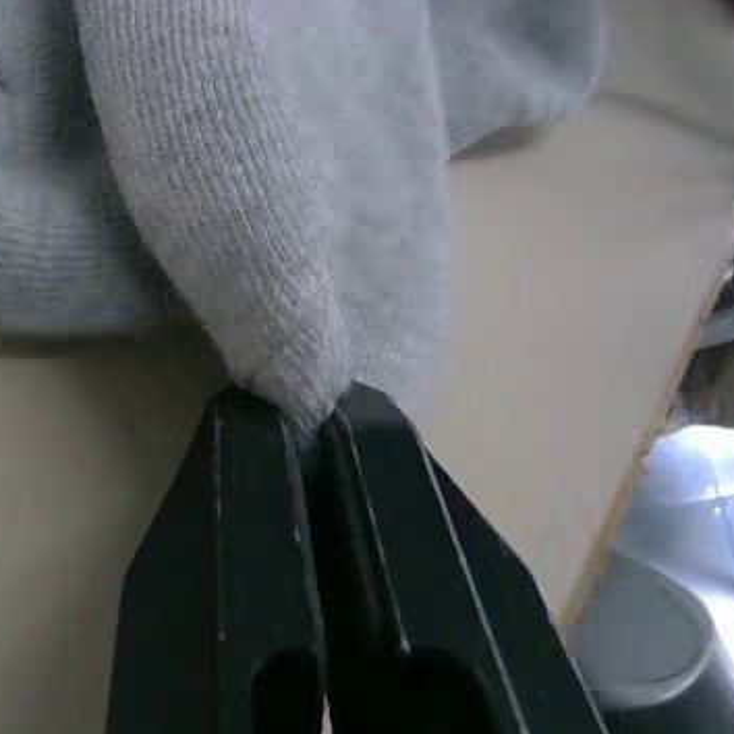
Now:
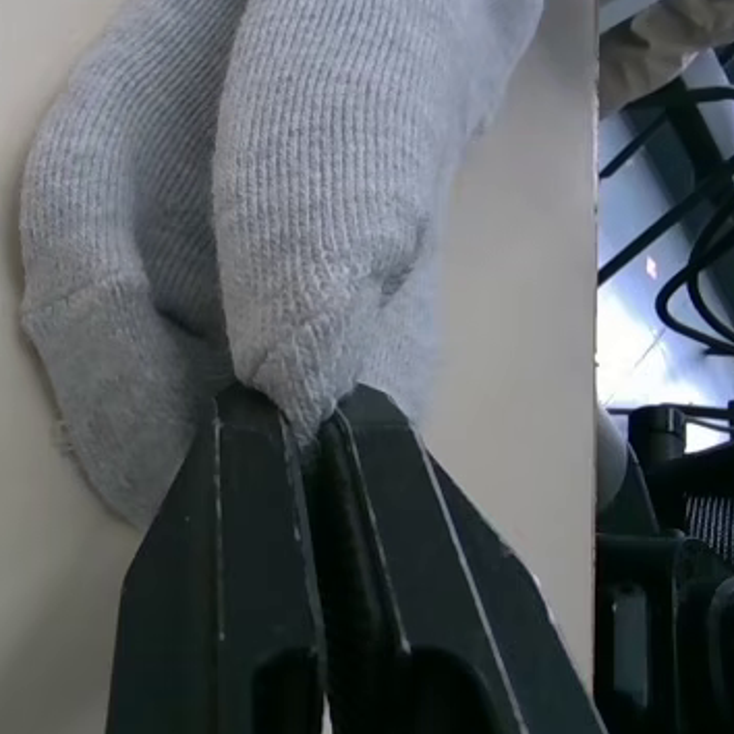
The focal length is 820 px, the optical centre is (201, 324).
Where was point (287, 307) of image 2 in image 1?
moved
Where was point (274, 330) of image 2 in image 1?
moved
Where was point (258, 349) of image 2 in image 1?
moved
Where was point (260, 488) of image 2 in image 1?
on the gripper
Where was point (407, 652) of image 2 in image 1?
on the gripper
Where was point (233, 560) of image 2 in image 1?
on the gripper
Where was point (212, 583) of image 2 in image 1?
on the gripper
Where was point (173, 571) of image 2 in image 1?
on the gripper
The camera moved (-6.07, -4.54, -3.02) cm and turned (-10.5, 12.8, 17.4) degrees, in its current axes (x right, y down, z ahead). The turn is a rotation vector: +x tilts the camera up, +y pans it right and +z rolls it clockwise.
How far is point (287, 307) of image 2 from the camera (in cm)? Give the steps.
Match in image 1: it moved, so can't triangulate
Depth by eye ≈ 8.3 cm
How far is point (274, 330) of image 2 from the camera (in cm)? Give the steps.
Match in image 1: it moved, so can't triangulate
Depth by eye ≈ 8.2 cm
